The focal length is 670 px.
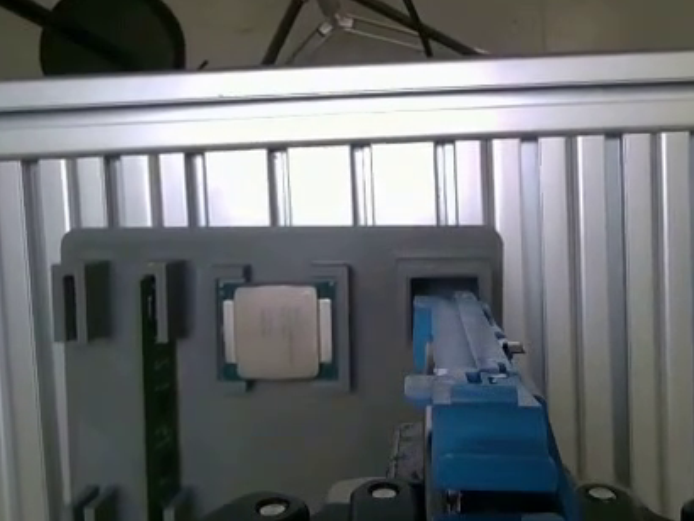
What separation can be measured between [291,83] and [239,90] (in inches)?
1.01

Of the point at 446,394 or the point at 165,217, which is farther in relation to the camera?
the point at 165,217

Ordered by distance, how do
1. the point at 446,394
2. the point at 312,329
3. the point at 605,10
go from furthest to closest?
the point at 605,10 → the point at 312,329 → the point at 446,394

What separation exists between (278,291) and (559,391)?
14.1cm

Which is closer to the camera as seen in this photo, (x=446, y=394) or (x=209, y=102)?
(x=446, y=394)

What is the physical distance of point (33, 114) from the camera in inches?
13.29

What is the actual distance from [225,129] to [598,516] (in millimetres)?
267

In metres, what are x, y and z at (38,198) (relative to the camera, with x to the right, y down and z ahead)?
(-0.149, -0.030, 0.340)

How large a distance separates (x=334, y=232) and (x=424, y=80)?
89 mm

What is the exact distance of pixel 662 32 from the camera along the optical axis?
1.058 meters

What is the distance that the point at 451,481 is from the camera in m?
0.109

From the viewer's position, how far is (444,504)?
4.22 inches

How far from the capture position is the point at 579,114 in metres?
0.314

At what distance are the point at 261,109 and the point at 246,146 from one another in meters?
0.020

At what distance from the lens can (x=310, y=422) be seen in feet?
1.022

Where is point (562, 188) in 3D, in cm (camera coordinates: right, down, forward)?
(10.4, -3.5, 31.5)

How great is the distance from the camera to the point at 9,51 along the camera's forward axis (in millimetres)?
1172

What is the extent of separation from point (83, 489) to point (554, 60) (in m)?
0.299

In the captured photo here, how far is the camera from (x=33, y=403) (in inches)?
13.13

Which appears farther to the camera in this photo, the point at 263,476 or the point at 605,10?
the point at 605,10

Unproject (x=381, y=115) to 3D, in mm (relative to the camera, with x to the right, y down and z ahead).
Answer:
(17, -70, 324)

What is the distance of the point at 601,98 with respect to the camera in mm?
315

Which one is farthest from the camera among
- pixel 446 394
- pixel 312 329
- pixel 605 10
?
pixel 605 10
